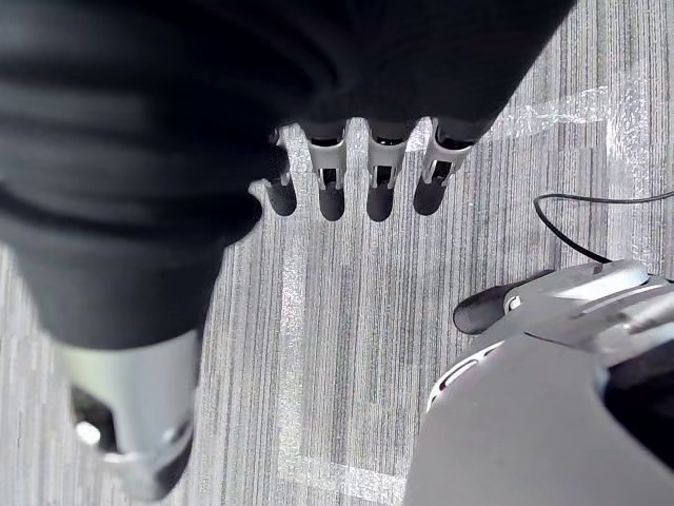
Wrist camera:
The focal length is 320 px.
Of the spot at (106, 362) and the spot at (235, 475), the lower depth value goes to the spot at (106, 362).
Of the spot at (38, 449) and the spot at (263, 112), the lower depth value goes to the spot at (263, 112).
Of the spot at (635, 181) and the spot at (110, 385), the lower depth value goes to the spot at (110, 385).
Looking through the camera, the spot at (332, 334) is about 0.664 metres away.
